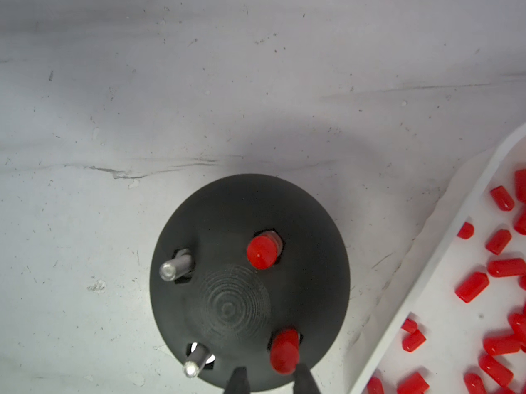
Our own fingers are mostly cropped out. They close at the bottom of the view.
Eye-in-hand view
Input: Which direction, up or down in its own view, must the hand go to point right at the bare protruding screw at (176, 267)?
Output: up
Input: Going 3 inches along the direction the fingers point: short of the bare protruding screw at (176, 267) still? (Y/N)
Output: N
